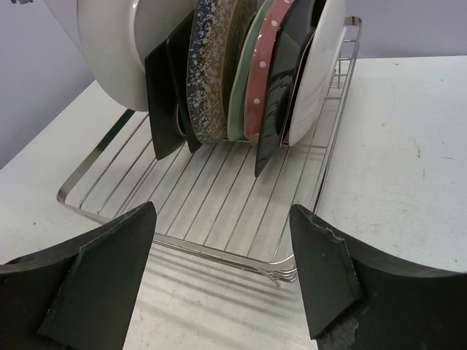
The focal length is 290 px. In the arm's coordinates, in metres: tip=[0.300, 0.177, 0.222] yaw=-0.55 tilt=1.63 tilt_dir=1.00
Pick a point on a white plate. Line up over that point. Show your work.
White plate: pixel (120, 30)
Spot straight below the gripper: (284, 325)
Error right in the picture ≈ -0.105 m
Error up in the picture ≈ 0.221 m
Picture right, in the arm's axes = (cos(yaw), sin(yaw)) = (cos(-0.55), sin(-0.55)) = (0.853, -0.523)
Picture up, in the arm's axes = (-sin(yaw), cos(yaw)) = (0.523, 0.853)
Move = error right * picture right + error up * picture up = -0.105 * (0.853, -0.523) + 0.221 * (0.523, 0.853) = (0.026, 0.243) m
Target = tip + move = (0.300, 0.177) + (0.026, 0.243) = (0.326, 0.420) m
Length of the move = sqrt(0.026^2 + 0.243^2) = 0.244 m
Lined up before the move (within 0.02 m)? 0.244 >= 0.02, so no
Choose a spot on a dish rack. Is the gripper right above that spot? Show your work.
Dish rack: pixel (222, 215)
Spot straight below the gripper: (284, 325)
Error right in the picture ≈ -0.071 m
Error up in the picture ≈ 0.148 m
Picture right, in the arm's axes = (cos(yaw), sin(yaw)) = (cos(-0.55), sin(-0.55)) = (0.853, -0.523)
Picture up, in the arm's axes = (-sin(yaw), cos(yaw)) = (0.523, 0.853)
Move = error right * picture right + error up * picture up = -0.071 * (0.853, -0.523) + 0.148 * (0.523, 0.853) = (0.017, 0.163) m
Target = tip + move = (0.300, 0.177) + (0.017, 0.163) = (0.317, 0.340) m
Length of the move = sqrt(0.017^2 + 0.163^2) = 0.164 m
Lined up (within 0.02 m)? 0.164 >= 0.02, so no
